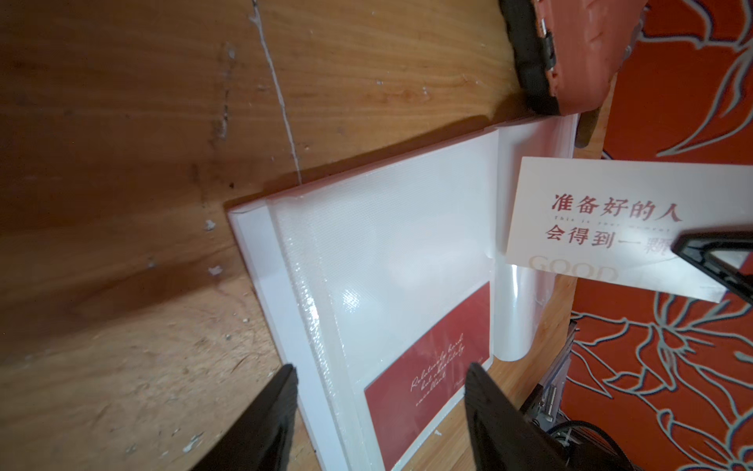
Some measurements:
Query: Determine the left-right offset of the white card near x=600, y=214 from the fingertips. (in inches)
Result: Estimate: 7 inches to the right.
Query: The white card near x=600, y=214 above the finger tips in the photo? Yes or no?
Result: Yes.
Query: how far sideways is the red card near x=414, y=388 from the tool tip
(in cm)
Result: Looks like 3 centimetres to the right.
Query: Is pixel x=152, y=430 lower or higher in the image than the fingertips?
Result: Pixel x=152, y=430 is lower in the image.
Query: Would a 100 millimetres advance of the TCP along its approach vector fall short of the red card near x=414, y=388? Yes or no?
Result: No.
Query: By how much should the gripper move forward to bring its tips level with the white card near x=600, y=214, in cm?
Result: About 12 centimetres.
